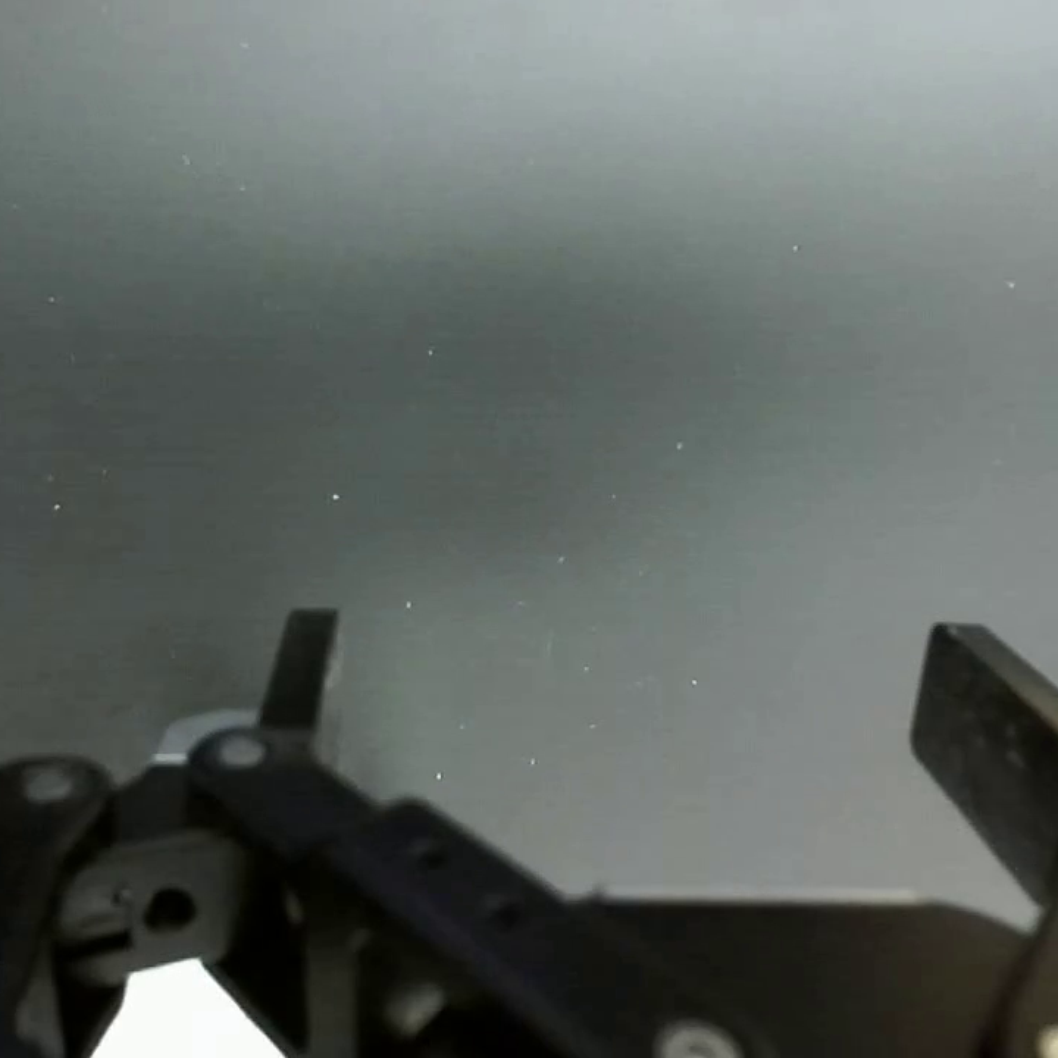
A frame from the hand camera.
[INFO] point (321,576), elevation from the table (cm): 0.0
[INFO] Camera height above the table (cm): 42.8
